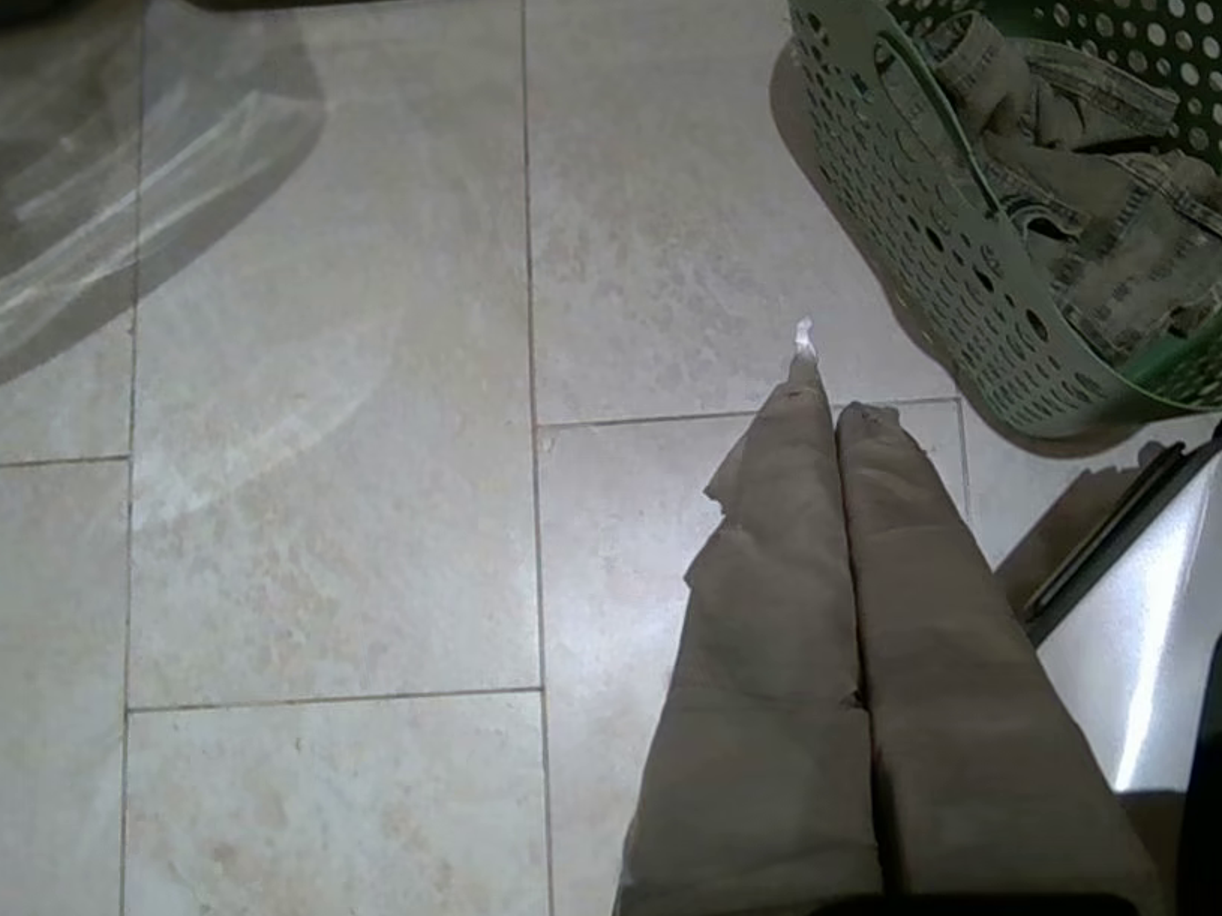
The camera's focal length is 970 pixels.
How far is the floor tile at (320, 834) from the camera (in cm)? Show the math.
True size ≈ 32.5 cm
Edge pixels: (126, 834), (543, 834)
Apparent size = 543 − 126 = 417 px
Distance from the camera = focal length × true size / apparent size = 970 × 32.5 / 417 = 75.6 cm
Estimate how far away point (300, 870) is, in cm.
72.8
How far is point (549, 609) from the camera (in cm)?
74.4
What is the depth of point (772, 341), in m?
0.762
